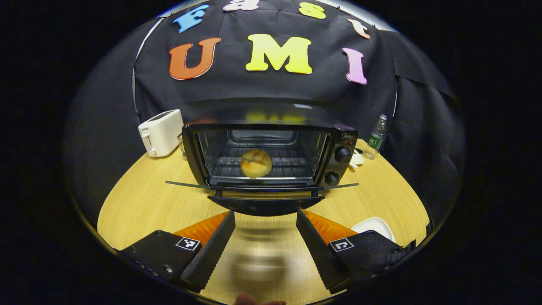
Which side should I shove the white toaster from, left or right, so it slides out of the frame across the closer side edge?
right
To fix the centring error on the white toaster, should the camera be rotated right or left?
left
